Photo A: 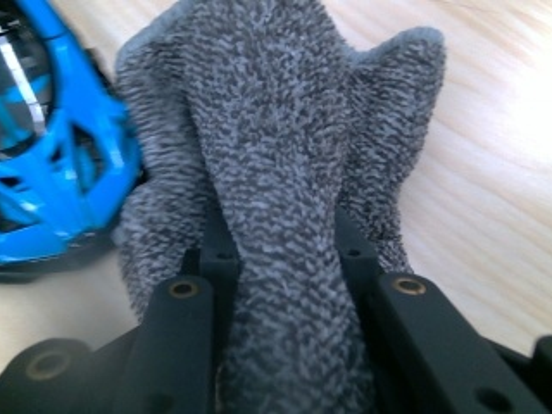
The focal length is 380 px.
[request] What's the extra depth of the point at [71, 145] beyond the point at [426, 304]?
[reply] By about 4 centimetres.
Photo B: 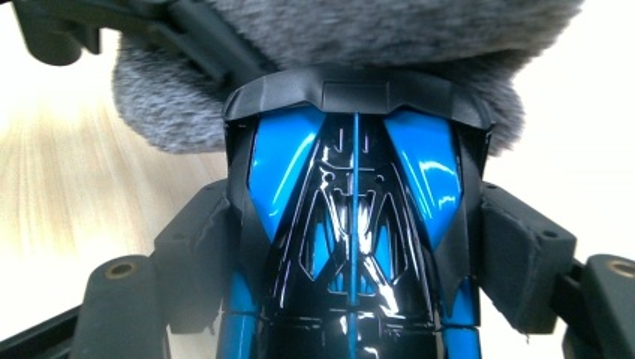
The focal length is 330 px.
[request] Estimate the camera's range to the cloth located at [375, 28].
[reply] About 8 centimetres from the camera.
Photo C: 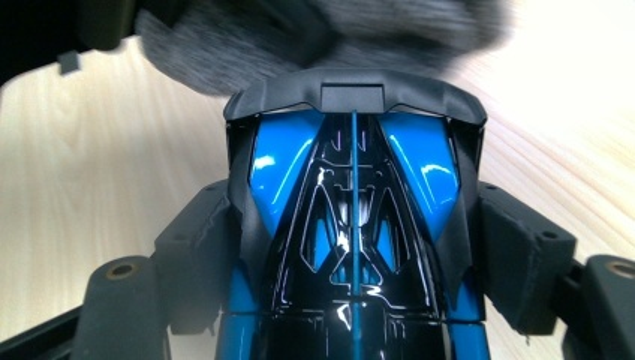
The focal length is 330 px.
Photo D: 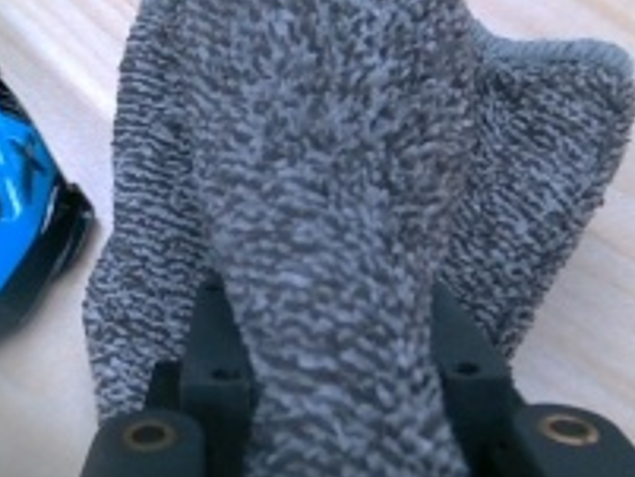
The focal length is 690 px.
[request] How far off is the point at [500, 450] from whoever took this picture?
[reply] The point at [500, 450] sits about 7 centimetres away.
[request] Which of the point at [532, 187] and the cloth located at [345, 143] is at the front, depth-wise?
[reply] The cloth located at [345, 143] is closer to the camera.
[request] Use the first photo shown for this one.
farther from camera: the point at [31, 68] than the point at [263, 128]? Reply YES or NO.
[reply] YES
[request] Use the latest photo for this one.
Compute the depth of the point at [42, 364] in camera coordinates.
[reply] 14 centimetres from the camera.
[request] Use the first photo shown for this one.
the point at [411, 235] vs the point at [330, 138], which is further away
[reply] I think the point at [411, 235].
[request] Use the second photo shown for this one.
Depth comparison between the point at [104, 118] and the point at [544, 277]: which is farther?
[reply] The point at [104, 118].
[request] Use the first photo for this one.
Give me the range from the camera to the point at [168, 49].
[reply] About 9 centimetres from the camera.
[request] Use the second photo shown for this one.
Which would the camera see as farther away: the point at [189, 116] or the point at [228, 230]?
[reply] The farther one is the point at [189, 116].
